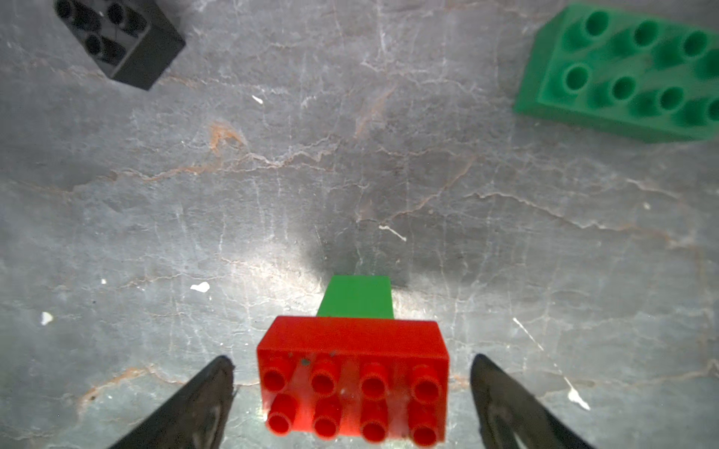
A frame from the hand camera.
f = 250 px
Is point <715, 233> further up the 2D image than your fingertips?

yes

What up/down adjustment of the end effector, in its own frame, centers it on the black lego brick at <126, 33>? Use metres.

up by 0.11 m

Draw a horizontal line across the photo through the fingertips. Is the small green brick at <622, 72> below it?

no

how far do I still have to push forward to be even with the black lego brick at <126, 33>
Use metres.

0.07 m

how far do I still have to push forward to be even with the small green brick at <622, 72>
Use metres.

0.04 m

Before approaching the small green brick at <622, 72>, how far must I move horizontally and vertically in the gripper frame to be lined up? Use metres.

right by 0.10 m, then up by 0.09 m

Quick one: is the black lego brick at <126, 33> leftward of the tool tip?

yes

